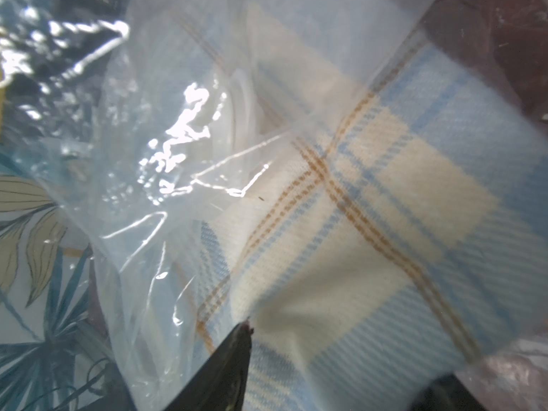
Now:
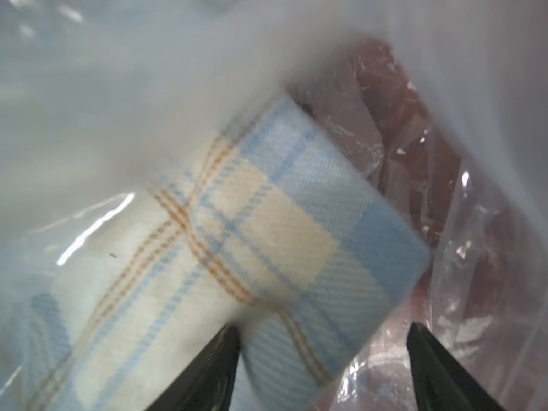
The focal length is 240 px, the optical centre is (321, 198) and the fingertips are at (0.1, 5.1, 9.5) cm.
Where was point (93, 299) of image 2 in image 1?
[245, 235]
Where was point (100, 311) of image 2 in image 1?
[250, 243]
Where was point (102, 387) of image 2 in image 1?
[247, 307]
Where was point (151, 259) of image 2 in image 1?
[294, 203]
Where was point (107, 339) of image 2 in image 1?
[254, 266]
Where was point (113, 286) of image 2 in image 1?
[260, 224]
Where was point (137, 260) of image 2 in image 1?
[281, 203]
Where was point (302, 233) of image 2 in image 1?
[450, 185]
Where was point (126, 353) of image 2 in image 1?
[269, 282]
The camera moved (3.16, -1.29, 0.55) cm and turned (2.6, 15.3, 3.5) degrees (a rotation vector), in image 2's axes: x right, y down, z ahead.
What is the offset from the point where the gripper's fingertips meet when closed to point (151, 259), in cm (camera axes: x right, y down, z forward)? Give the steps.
Same point in image 1: (294, 203)
Lens distortion: small
Corrected for the turn = (294, 203) rotated by (-2.6, -15.3, -3.5) degrees = (226, 219)
Parallax in x = 226 - 151 = 75 px
Pixels from centre = 226 - 321 = -95 px
Depth = (focal length · move right - pixels from centre · move ahead) / parallax = (240 · 3.16 - (-95) · 0.55) / 75 = (758.4 - (-52.25)) / 75 = 810.65 / 75 = 10.8 cm
Right of the camera ≈ -7.7 cm
Down from the camera ≈ 2.6 cm
From the fingertips = (right, down, depth) - fingertips = (-7.7, 2.6, 10.8) - (0.1, 5.1, 9.5) = (-7.8, -2.5, 1.3) cm
Would closing now pinch that exact spot? no
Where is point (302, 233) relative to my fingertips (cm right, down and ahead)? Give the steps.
Same point in image 1: (450, 185)
Lens distortion: small
Corrected for the turn = (450, 185) rotated by (-2.6, -15.3, -3.5) degrees = (376, 191)
Parallax in x = 376 - 302 = 74 px
Pixels from centre = 376 - 321 = 55 px
Depth = (focal length · move right - pixels from centre · move ahead) / parallax = (240 · 3.16 - 55 · 0.55) / 74 = (758.4 - 30.25) / 74 = 728.15 / 74 = 9.8 cm
Right of the camera = (x - centre x) · depth / focal length = (302 - 321) · 9.8 / 240 = -0.8 cm
Down from the camera = (y - centre y) · depth / focal length = (233 - 198) · 9.8 / 240 = 1.4 cm
From the fingertips = (right, down, depth) - fingertips = (-0.8, 1.4, 9.8) - (0.1, 5.1, 9.5) = (-0.9, -3.7, 0.3) cm
Would closing now pinch that exact spot? no
